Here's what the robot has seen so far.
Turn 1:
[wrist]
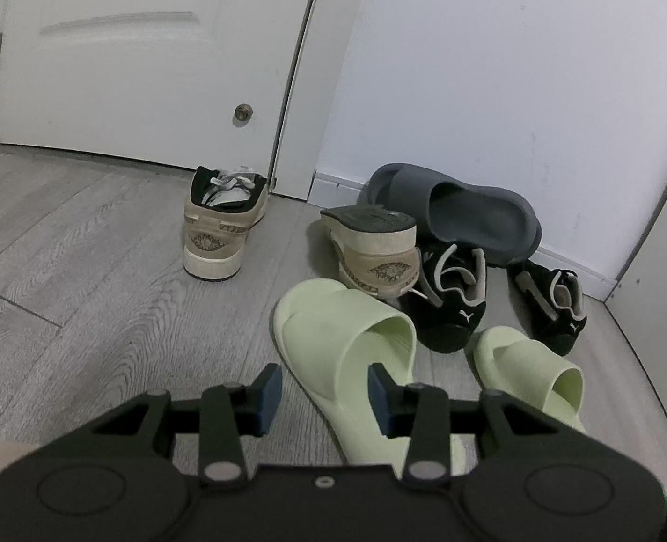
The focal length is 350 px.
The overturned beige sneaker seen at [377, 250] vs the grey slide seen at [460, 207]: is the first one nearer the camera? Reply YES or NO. YES.
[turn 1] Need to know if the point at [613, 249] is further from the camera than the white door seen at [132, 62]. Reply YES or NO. YES.
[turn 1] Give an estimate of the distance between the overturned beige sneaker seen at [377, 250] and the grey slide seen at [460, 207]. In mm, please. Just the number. 209
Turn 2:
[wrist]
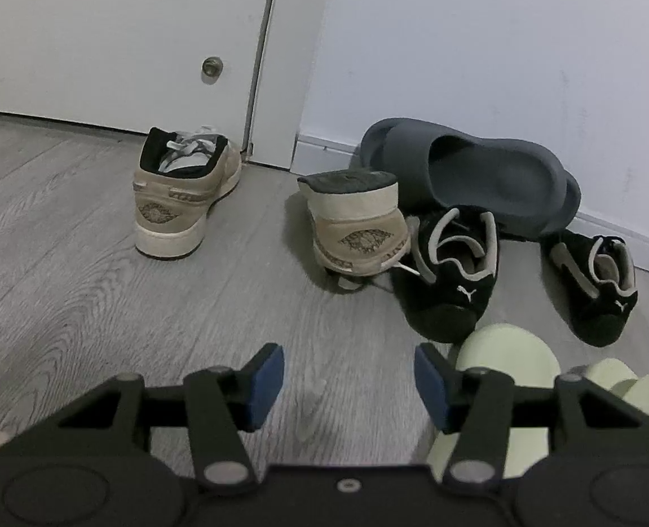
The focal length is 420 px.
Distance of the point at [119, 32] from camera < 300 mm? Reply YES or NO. NO.
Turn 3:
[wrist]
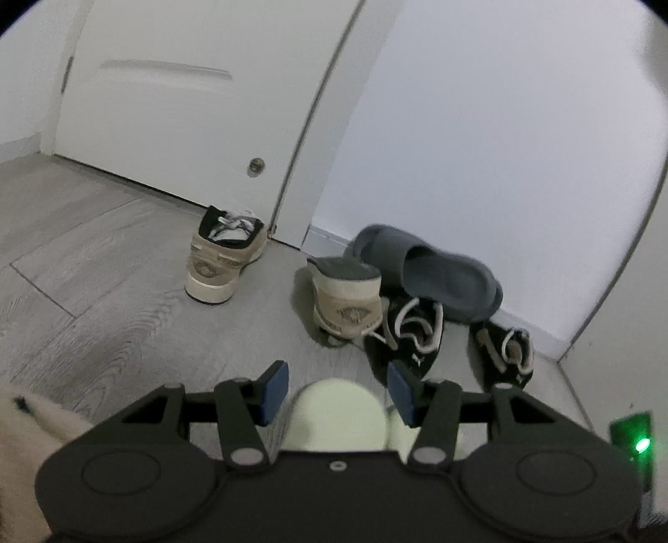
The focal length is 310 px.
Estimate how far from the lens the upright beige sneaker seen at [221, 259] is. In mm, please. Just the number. 372
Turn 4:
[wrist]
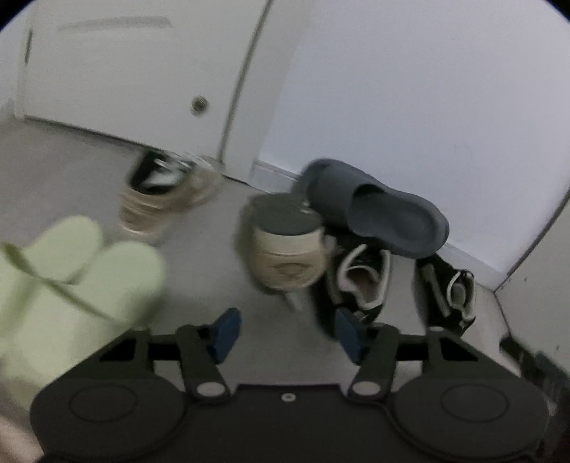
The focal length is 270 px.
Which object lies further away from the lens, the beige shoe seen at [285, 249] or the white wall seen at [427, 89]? white wall
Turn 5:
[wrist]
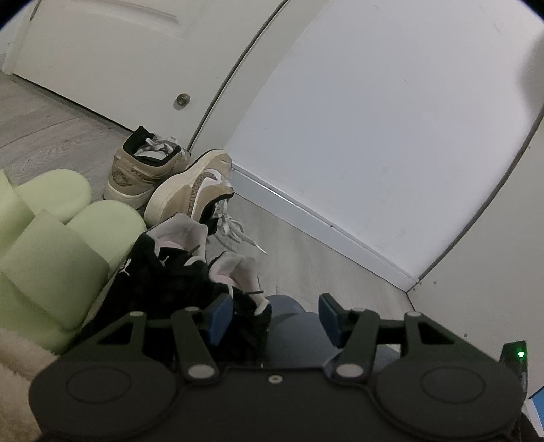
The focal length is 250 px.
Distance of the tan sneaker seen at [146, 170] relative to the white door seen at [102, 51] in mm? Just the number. 431
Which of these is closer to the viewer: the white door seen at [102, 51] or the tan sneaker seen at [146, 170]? tan sneaker
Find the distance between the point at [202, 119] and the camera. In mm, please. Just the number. 494
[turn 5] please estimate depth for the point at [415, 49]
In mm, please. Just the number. 399
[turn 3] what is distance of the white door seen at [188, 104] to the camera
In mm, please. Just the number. 503
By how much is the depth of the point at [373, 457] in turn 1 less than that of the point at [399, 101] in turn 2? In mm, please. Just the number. 312
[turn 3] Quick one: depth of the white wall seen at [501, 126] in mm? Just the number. 470
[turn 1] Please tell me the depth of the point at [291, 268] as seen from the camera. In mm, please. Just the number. 445
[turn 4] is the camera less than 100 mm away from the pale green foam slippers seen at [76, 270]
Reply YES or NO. NO.
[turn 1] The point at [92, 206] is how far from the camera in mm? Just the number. 452
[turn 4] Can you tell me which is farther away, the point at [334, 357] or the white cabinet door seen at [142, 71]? white cabinet door seen at [142, 71]
